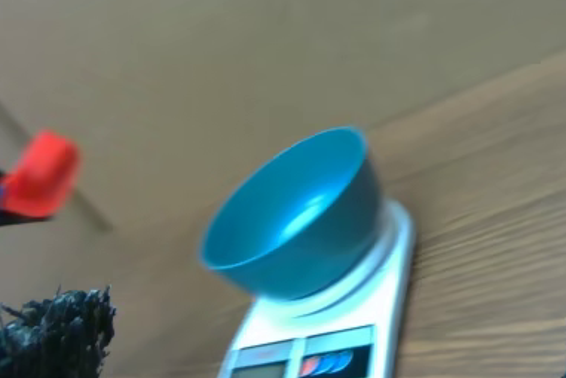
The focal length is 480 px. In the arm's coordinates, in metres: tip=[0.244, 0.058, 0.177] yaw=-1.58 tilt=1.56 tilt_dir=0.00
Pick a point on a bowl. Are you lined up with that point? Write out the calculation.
Bowl: at (299, 247)
Spot straight below the gripper: below the picture
Gap right in the picture ≈ -0.099 m
Gap up in the picture ≈ 0.197 m
Picture right, in the arm's axes = (cos(yaw), sin(yaw)) = (cos(-1.58), sin(-1.58)) = (-0.009, -1.000)
Picture up, in the arm's axes = (-sin(yaw), cos(yaw)) = (1.000, -0.009)
Move = gap right × picture right + gap up × picture up = -0.099 × (-0.009, -1.000) + 0.197 × (1.000, -0.009) = (0.198, 0.097) m
New position = tip + move = (0.244, 0.058) + (0.198, 0.097) = (0.442, 0.155) m
Length of the move = √(0.198² + 0.097²) = 0.220 m
Lined up (within 0.02 m)? 0.220 ≥ 0.02, so no
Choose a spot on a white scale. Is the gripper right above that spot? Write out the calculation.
White scale: at (312, 350)
Spot straight below the gripper: below the picture
Gap right in the picture ≈ -0.132 m
Gap up in the picture ≈ 0.180 m
Picture right, in the arm's axes = (cos(yaw), sin(yaw)) = (cos(-1.58), sin(-1.58)) = (-0.009, -1.000)
Picture up, in the arm's axes = (-sin(yaw), cos(yaw)) = (1.000, -0.009)
Move = gap right × picture right + gap up × picture up = -0.132 × (-0.009, -1.000) + 0.180 × (1.000, -0.009) = (0.181, 0.130) m
New position = tip + move = (0.244, 0.058) + (0.181, 0.130) = (0.425, 0.188) m
Length of the move = √(0.181² + 0.130²) = 0.223 m
Lined up (within 0.02 m)? 0.223 ≥ 0.02, so no
